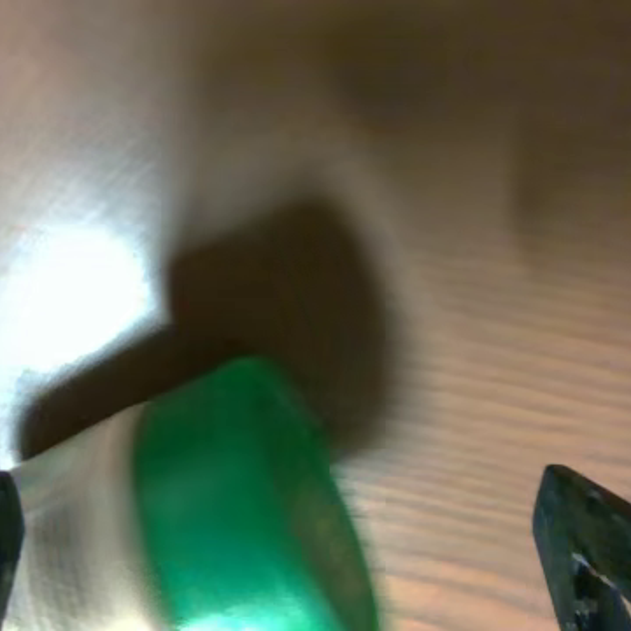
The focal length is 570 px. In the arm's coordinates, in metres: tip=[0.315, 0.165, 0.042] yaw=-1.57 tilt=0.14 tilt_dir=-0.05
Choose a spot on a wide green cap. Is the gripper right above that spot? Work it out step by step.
Wide green cap: pixel (251, 542)
Spot straight below the gripper: (267, 497)
Offset right in the image: about -0.003 m
Offset up in the image: about -0.006 m
Image right, in the arm's axes = (cos(yaw), sin(yaw)) = (cos(-1.57), sin(-1.57)) = (0.001, -1.000)
Image up, in the arm's axes = (-sin(yaw), cos(yaw)) = (1.000, 0.001)
Move = offset right * image right + offset up * image up = -0.003 * (0.001, -1.000) + (-0.006) * (1.000, 0.001) = (-0.006, 0.003) m
Goal = tip + move = (0.315, 0.165) + (-0.006, 0.003) = (0.309, 0.168) m
Distance to move = sqrt((-0.006)^2 + 0.003^2) = 0.007 m
Lined up (within 0.02 m)? 0.007 < 0.02, so yes
